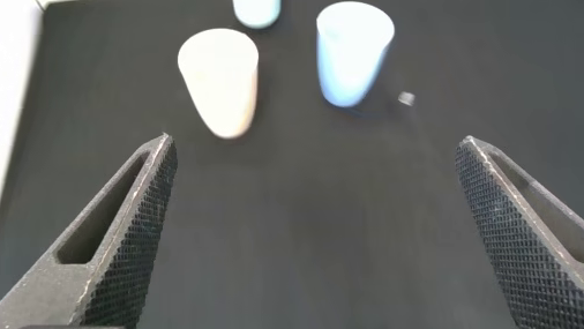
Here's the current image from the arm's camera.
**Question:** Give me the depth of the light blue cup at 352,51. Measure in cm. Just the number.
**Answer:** 37.9

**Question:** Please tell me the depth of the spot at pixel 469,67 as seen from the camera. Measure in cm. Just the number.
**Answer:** 50.5

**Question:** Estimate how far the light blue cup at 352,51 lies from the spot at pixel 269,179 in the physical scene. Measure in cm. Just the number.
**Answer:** 15.9

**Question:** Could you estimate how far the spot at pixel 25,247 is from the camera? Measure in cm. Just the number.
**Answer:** 36.2

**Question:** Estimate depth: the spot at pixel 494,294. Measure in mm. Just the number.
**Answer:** 346

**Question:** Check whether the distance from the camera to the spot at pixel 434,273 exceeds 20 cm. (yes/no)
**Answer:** Yes.

